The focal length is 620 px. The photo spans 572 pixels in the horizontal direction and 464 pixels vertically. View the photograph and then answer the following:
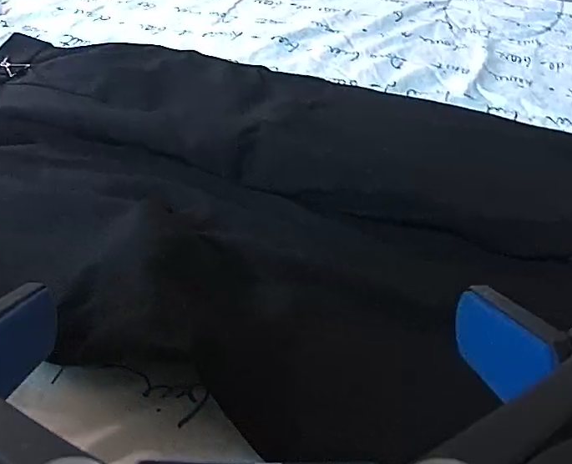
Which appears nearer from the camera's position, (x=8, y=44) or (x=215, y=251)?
(x=215, y=251)

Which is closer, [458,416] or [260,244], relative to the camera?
[458,416]

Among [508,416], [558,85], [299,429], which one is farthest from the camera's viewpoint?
[558,85]

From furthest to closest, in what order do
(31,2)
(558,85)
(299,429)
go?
(31,2) → (558,85) → (299,429)

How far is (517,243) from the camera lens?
32.1cm

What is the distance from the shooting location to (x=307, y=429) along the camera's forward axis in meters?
0.229

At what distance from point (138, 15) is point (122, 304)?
1.557 feet

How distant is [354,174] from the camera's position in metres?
0.358

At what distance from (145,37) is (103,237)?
343mm

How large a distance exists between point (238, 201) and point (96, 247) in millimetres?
97

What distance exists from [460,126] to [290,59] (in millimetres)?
184

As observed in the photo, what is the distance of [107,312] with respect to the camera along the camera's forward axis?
0.246m

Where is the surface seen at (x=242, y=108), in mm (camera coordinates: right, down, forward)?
(-31, -88, 440)

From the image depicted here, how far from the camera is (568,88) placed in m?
0.512

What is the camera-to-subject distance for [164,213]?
31.4 cm

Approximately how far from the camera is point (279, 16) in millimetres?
638

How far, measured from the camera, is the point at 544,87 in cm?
51.0

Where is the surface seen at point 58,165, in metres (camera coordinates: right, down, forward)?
(-0.144, -0.040, 0.376)

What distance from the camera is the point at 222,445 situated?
229mm

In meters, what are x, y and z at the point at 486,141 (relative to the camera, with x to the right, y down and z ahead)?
(0.137, -0.059, 0.405)

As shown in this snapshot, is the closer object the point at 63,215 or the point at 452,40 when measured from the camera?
the point at 63,215

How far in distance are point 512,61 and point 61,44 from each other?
0.438 m
